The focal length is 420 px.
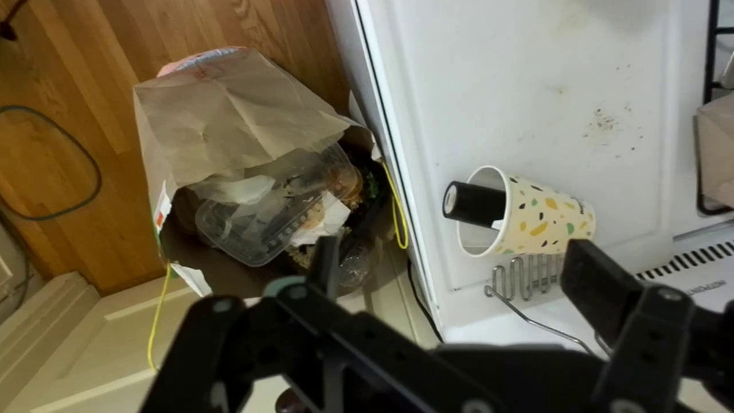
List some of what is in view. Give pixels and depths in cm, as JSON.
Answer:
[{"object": "patterned cup", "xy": [544, 213], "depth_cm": 38.0}, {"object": "paper bag", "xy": [230, 115], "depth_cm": 56.7}]

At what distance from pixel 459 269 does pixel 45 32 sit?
1.493m

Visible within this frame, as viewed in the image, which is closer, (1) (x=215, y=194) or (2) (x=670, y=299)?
(2) (x=670, y=299)

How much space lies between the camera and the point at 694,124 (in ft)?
1.515

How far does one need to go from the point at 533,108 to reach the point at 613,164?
0.116 metres

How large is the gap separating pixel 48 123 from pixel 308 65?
0.891 meters

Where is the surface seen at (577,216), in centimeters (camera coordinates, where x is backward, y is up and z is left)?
(-39.7, -0.8, -19.5)

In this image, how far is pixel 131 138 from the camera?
1.437 metres

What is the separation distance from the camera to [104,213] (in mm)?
1544

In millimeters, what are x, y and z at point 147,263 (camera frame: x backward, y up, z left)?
(-1644, -217, 870)

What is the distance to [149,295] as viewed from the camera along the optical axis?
152.7 cm

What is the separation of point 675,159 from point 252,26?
1207 mm

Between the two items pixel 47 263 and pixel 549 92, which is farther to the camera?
pixel 47 263

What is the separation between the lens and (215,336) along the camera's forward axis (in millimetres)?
96

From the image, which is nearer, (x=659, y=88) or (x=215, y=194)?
(x=659, y=88)

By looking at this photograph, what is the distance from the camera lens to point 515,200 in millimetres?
369

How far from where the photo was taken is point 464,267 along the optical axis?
47.7cm

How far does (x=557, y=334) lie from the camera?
48.3 centimetres
